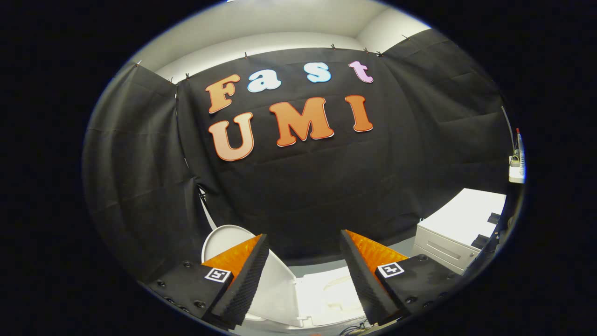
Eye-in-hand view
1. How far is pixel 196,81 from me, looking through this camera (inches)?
33 in
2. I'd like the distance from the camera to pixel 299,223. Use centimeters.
110 cm
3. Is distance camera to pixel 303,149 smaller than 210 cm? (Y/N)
Y
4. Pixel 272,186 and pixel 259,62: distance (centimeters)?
119 cm
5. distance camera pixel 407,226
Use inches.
43 in
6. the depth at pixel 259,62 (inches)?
36 in
